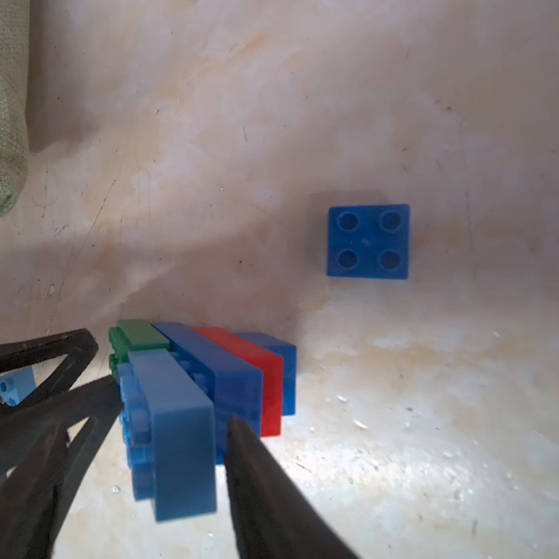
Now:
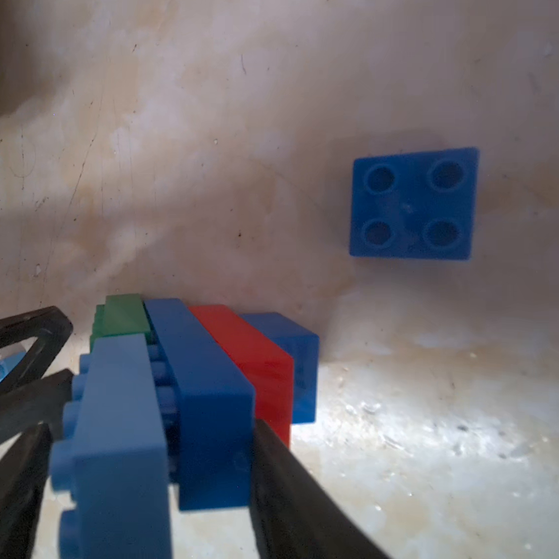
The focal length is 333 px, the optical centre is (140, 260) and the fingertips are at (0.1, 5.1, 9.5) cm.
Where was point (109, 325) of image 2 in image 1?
[135, 339]
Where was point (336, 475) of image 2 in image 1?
[318, 456]
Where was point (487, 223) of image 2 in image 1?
[417, 256]
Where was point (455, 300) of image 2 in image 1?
[400, 311]
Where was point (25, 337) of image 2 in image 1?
[59, 354]
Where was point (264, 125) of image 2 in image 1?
[260, 179]
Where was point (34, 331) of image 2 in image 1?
[67, 349]
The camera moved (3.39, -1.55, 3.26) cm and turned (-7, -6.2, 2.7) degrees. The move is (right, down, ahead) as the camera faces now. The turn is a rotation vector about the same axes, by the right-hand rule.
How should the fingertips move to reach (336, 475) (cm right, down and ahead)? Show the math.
Same point in image 1: (318, 456)
Lens distortion: small
Without the rotation = (318, 456) rotated by (7, 6.2, -2.7) degrees = (363, 406)
Parallax in y = 406 − 475 = -69 px
Pixels from centre = 406 − 260 = 146 px
Depth = (focal length × move down − pixels from centre × move ahead) / parallax = (333 × (-1.55) − 146 × 3.26) / (-69) = (-516.15 − 475.96) / (-69) = -992.11 / (-69) = 14.4 cm
Right of the camera ≈ 8.5 cm
Down from the camera ≈ 8.7 cm
Offset = (right, down, depth) − fingertips = (8.5, 8.7, 14.4) − (0.1, 5.1, 9.5) = (8.4, 3.6, 4.9) cm
Between the fingers? no
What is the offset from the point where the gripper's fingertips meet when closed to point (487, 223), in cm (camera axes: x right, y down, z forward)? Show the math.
Same point in image 1: (417, 256)
Lens distortion: small, but non-square pixels can throw off triangulation
Depth by eye ≈ 11.3 cm
Right of the camera = (x − centre x) × depth / focal length = (487 − 140) × 11.3 / 333 = 11.8 cm
Down from the camera = (y − centre y) × depth / focal length = (223 − 260) × 11.3 / 333 = -1.3 cm
Offset = (right, down, depth) − fingertips = (11.8, -1.3, 11.3) − (0.1, 5.1, 9.5) = (11.7, -6.4, 1.8) cm
Between the fingers? no
